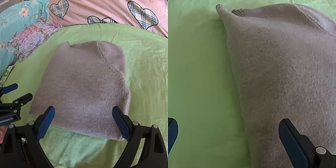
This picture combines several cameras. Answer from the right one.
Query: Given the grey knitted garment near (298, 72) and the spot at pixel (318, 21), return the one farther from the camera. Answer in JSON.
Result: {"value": "spot at pixel (318, 21)"}
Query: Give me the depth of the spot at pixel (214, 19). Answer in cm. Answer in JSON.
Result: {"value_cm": 30.6}
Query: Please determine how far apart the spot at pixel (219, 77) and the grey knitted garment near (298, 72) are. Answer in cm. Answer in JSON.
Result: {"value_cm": 11.5}
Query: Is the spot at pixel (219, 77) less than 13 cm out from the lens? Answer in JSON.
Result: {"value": false}
